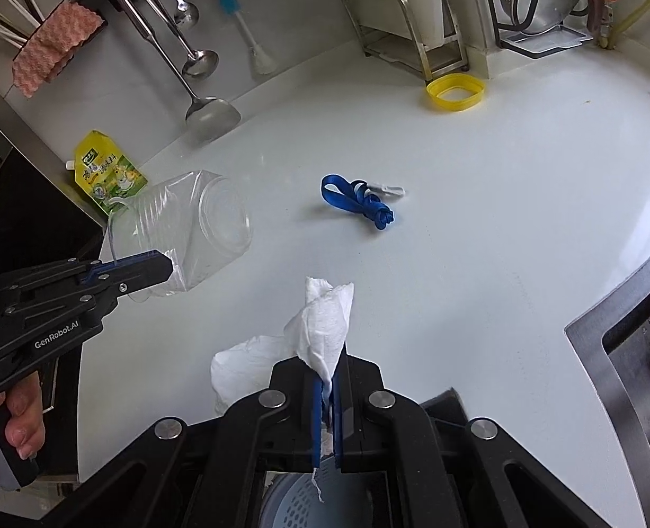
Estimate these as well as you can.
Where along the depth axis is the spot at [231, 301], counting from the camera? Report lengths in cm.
32.9 centimeters

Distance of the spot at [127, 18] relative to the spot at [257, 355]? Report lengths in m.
0.610 meters

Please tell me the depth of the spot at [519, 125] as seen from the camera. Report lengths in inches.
11.8 inches

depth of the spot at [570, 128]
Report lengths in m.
0.270 meters

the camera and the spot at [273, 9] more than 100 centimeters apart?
Nope

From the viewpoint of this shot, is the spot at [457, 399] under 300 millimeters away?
Yep

